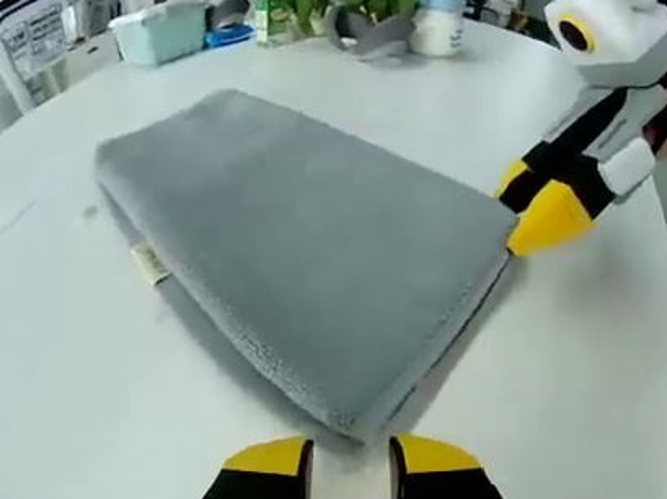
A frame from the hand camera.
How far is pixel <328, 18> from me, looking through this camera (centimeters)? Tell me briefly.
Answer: From where the picture was taken, pixel <328, 18> is about 53.4 centimeters away.
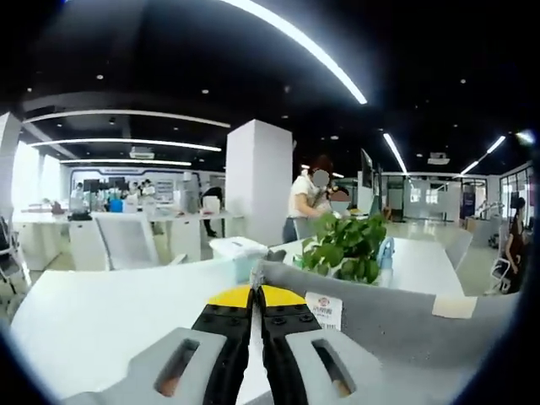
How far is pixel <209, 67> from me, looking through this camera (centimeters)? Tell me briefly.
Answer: From where the picture was taken, pixel <209, 67> is about 189.1 centimeters away.
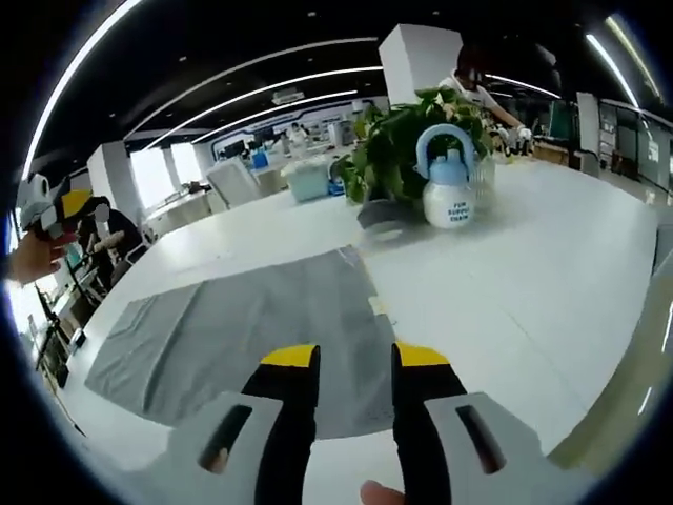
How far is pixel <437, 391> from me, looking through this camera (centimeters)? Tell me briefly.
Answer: From where the picture was taken, pixel <437, 391> is about 6.2 centimeters away.
